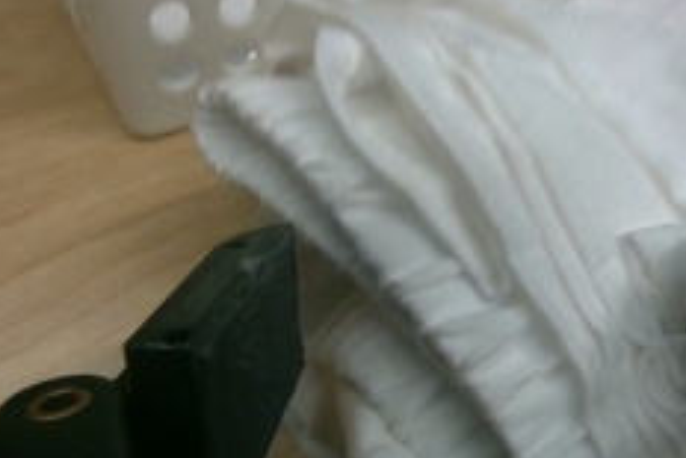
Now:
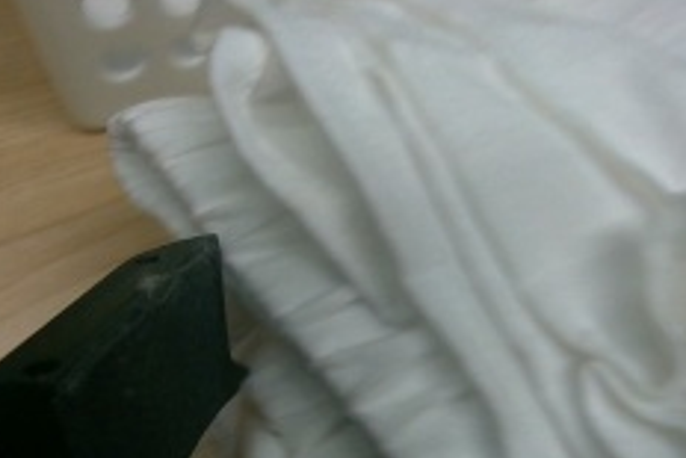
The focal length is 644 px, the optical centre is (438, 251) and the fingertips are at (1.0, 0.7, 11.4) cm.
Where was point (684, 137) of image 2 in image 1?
out of view
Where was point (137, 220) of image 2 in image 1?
[197, 221]
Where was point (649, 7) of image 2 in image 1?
[675, 10]
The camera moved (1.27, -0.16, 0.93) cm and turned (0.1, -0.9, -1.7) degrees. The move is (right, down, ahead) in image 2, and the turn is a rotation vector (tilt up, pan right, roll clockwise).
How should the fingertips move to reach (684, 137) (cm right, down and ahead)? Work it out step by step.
In image 1: out of view, so can't triangulate
Estimated depth ≈ 12.8 cm
Right of the camera = (x - centre x) × depth / focal length = (684 - 438) × 12.8 / 644 = 4.9 cm
Down from the camera = (y - centre y) × depth / focal length = (137 - 251) × 12.8 / 644 = -2.3 cm
From the fingertips = (right, down, depth) - fingertips = (4.9, -2.3, 12.8) - (1.0, 0.7, 11.4) = (3.9, -3.0, 1.4) cm
Is that point where the fingertips would close? no
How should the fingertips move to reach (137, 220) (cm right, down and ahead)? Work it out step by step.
In image 1: (197, 221)
Lens distortion: small
With the camera's turn undone = (197, 221) rotated by (-0.1, 0.9, 1.7) degrees = (209, 215)
Shift in x = 209 - 137 = 72 px
Pixels from centre = 209 - 438 = -229 px
Depth = (focal length × move right - pixels from centre × move ahead) / shift = (644 × 1.27 - (-229) × 0.93) / 72 = (817.88 - (-212.97)) / 72 = 1030.85 / 72 = 14.3 cm
Right of the camera = (x - centre x) × depth / focal length = (137 - 438) × 14.3 / 644 = -6.7 cm
Down from the camera = (y - centre y) × depth / focal length = (220 - 251) × 14.3 / 644 = -0.7 cm
From the fingertips = (right, down, depth) - fingertips = (-6.7, -0.7, 14.3) - (1.0, 0.7, 11.4) = (-7.7, -1.4, 2.9) cm
Is that point where the fingertips would close? no
